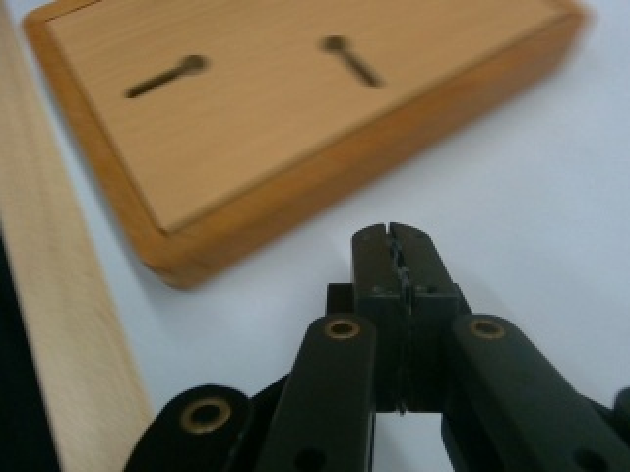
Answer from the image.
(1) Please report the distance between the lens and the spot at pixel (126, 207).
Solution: 12.3 cm.
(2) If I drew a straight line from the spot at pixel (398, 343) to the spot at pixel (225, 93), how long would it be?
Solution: 10.1 cm.
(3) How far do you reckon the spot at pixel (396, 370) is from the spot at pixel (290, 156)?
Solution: 7.2 cm.
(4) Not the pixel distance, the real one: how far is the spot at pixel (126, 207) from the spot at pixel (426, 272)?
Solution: 8.6 cm.
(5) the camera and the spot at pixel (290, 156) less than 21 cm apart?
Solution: Yes.
